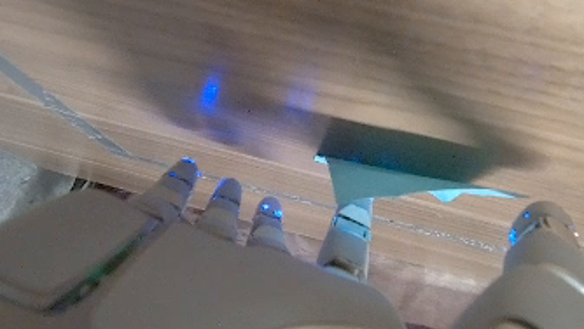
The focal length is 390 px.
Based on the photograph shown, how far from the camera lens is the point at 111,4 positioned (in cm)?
11.7

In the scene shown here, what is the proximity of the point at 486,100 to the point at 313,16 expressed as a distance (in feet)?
0.19

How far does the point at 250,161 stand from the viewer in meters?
0.25

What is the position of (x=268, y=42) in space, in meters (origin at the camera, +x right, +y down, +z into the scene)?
(-0.007, -0.033, 0.114)

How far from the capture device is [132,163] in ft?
1.20

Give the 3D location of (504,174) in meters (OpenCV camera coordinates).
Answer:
(0.090, 0.004, 0.160)

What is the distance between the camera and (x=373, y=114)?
0.460ft

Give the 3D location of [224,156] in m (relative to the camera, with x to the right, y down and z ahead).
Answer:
(-0.043, -0.005, 0.252)

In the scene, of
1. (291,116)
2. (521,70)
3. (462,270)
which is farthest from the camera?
(462,270)

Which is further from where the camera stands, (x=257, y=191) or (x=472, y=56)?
(x=257, y=191)

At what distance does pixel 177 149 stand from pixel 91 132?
6.6 cm

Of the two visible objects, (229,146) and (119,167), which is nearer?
(229,146)

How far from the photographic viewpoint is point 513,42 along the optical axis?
86 mm

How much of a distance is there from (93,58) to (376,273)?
1.567ft

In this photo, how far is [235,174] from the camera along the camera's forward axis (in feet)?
0.97

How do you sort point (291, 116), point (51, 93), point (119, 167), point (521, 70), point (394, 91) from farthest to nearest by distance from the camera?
point (119, 167) > point (51, 93) > point (291, 116) > point (394, 91) > point (521, 70)

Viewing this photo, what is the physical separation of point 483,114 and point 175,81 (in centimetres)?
11.5

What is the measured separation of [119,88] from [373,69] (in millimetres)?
126

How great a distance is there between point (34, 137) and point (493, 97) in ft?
1.26

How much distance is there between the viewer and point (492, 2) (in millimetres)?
77

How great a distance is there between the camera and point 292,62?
12.0 cm

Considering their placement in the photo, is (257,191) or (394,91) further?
(257,191)

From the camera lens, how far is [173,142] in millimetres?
251
